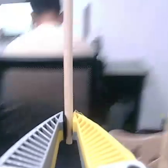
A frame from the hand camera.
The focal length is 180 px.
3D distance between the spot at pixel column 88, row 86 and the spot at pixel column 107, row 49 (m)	1.5
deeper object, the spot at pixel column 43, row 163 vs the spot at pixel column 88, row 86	spot at pixel column 88, row 86
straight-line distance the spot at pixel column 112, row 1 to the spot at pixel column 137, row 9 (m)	0.3
